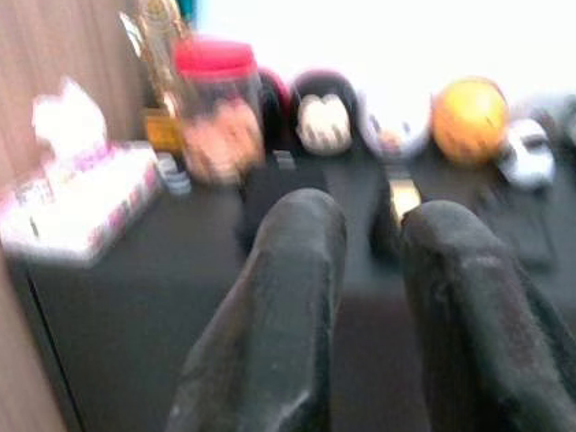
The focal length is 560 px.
The distance between the lens and the spot at x=182, y=125 is 0.691 metres.
Between the spot at x=14, y=85 and the spot at x=475, y=77, the object deeper in the scene is the spot at x=475, y=77.
The image puts the spot at x=36, y=38 at a depth of 0.598 metres.
Seen from the camera, the spot at x=119, y=85 lies at a depth of 0.762 metres.
The z-distance from the camera to the spot at x=56, y=110 is 0.545 metres.
From the viewpoint of this photo, the spot at x=241, y=11 is 0.797 metres away.
